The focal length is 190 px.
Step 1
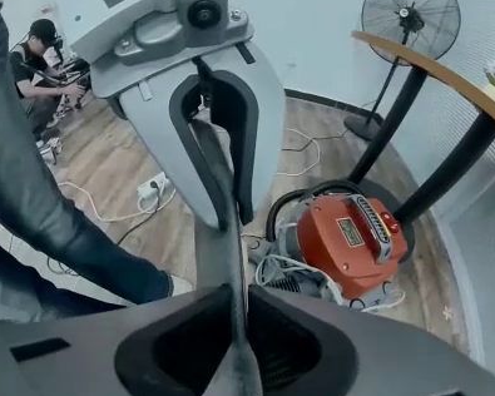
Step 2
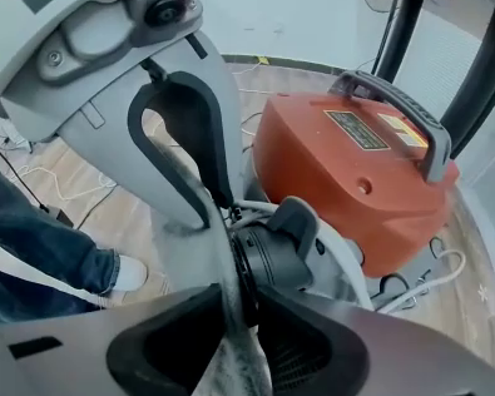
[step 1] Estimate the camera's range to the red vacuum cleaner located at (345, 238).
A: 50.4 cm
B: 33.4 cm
B: 33.4 cm
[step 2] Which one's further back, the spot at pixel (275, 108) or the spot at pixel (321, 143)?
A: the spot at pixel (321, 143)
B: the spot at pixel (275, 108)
B: the spot at pixel (275, 108)
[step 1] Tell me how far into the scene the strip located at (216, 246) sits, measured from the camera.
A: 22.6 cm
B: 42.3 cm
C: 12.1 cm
C: 12.1 cm
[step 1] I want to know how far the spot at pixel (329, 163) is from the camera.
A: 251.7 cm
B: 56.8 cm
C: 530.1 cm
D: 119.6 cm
D: 119.6 cm
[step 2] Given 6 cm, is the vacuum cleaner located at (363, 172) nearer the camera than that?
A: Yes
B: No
B: No
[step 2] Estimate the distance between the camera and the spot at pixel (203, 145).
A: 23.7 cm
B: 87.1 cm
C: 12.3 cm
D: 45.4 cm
C: 12.3 cm
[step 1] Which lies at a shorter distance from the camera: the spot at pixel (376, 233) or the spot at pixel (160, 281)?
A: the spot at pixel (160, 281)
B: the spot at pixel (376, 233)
B: the spot at pixel (376, 233)
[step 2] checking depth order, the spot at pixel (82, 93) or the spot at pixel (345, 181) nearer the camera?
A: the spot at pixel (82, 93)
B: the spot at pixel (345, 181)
A: the spot at pixel (82, 93)
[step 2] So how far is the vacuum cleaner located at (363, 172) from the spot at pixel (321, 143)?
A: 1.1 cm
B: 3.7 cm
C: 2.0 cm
B: 3.7 cm
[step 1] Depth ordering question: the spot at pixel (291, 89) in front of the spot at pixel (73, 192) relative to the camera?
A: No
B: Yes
A: No
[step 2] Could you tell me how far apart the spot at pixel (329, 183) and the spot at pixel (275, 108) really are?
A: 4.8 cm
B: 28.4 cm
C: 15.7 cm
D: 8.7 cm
D: 8.7 cm
